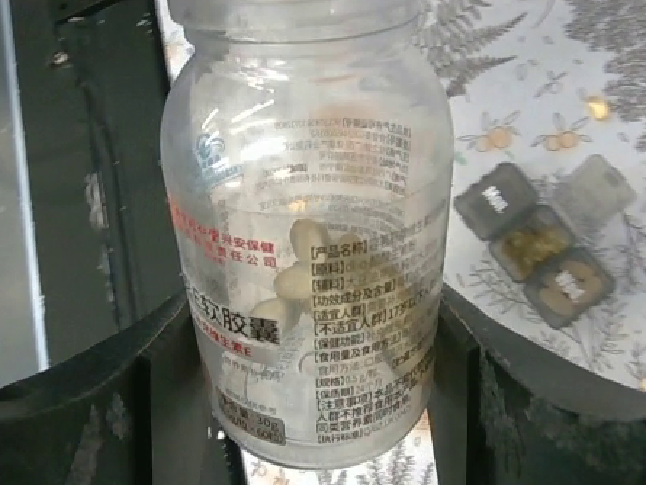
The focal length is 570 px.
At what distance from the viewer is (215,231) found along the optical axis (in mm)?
87

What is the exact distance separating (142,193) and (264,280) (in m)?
0.324

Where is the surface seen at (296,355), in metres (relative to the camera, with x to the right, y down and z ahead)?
(-0.004, 0.018, 0.095)

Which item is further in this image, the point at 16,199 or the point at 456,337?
the point at 16,199

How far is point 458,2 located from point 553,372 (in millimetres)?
312

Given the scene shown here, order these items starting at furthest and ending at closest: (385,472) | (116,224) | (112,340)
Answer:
1. (116,224)
2. (385,472)
3. (112,340)

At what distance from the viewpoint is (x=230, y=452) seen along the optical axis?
0.348 meters

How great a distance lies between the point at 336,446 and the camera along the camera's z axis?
0.107 metres

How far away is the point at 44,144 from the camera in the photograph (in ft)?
1.371

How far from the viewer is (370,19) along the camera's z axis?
0.241 feet

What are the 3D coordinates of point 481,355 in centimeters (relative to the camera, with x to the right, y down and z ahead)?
(2.6, 1.8, 9.3)

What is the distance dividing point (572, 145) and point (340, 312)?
0.883 ft

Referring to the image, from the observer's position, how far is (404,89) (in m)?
0.082

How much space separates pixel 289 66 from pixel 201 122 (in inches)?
0.65

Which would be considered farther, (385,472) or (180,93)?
(385,472)

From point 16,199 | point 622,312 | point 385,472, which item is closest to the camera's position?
point 622,312

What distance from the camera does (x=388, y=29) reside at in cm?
7.6

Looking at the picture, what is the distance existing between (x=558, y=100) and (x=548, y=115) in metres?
0.010

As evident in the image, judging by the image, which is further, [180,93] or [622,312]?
[622,312]

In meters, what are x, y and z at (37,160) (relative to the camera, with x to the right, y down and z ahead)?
(-0.213, -0.061, 0.418)

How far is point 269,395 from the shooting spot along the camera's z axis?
10.1cm

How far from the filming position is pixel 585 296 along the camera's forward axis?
0.282 metres

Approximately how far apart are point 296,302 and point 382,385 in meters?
0.026
